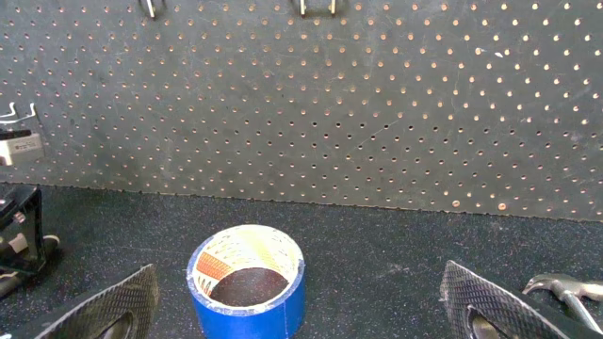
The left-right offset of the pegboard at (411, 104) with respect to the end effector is 109 mm right.
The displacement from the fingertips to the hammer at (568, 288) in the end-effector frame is 223 mm right, 134 mm down and 111 mm forward.
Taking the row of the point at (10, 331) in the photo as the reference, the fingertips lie above it.
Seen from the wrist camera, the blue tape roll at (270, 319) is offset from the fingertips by 22 mm left.
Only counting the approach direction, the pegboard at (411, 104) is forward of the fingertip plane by 238 mm.
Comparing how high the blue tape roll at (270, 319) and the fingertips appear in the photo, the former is lower.
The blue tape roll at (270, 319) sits 216 mm from the camera.
